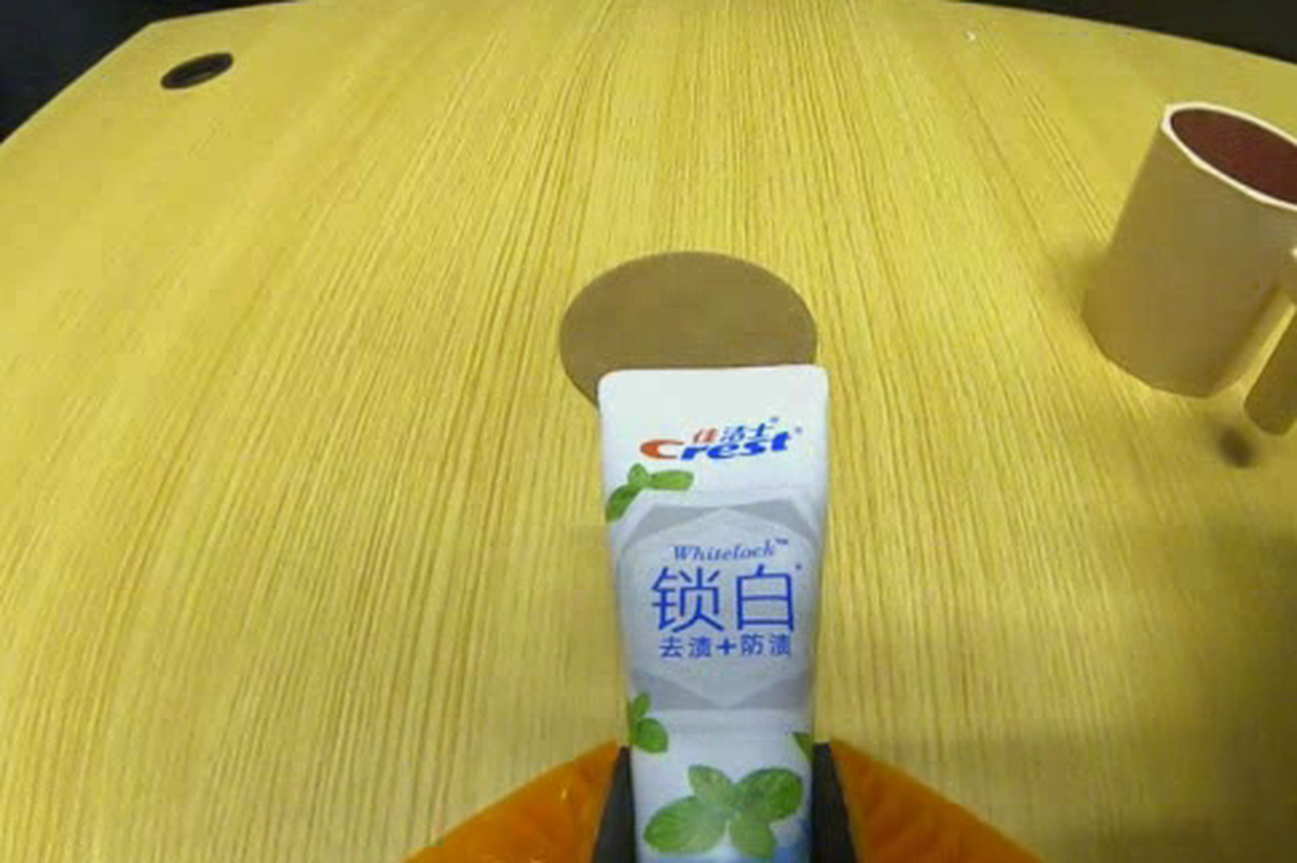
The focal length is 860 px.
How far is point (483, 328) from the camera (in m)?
0.30
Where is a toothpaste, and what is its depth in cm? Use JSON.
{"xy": [716, 615], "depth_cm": 12.2}
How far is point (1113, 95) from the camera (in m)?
0.47
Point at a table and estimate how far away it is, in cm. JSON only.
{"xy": [156, 505], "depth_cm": 23.7}
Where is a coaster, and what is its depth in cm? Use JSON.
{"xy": [684, 320], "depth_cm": 30.3}
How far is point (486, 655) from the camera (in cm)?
21.5
